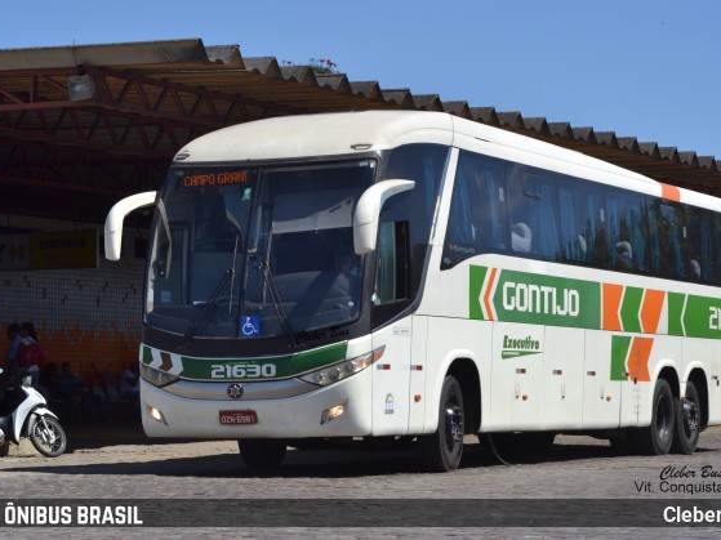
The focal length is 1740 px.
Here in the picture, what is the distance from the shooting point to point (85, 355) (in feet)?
123

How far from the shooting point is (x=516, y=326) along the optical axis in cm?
1866

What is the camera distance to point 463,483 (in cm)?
1533

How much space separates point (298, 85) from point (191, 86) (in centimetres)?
164

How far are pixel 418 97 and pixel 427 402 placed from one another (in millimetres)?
8748

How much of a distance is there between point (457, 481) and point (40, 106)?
28.4 ft

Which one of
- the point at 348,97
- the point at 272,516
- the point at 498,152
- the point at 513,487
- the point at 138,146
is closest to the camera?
the point at 272,516

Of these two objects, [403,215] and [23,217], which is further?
[23,217]

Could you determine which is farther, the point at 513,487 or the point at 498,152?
the point at 498,152

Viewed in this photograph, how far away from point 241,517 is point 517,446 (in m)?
11.6

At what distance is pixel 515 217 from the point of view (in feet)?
61.1

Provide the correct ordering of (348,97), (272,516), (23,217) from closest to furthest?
(272,516) → (348,97) → (23,217)

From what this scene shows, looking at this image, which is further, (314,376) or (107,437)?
(107,437)

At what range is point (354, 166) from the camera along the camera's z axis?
16109mm

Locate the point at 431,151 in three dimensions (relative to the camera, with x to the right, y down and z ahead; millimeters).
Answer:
(688, -1151, 16844)

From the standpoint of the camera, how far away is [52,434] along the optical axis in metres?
21.2

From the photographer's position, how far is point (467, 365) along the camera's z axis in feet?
58.3

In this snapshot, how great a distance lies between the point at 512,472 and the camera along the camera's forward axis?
1770cm

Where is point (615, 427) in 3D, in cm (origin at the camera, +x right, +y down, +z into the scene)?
(312, 192, 2122)

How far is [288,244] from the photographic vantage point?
52.4 ft

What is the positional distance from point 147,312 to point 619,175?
26.1ft

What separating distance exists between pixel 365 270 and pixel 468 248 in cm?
202

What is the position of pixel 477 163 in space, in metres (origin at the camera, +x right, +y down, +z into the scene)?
(1.21, -1.10, 17.86)
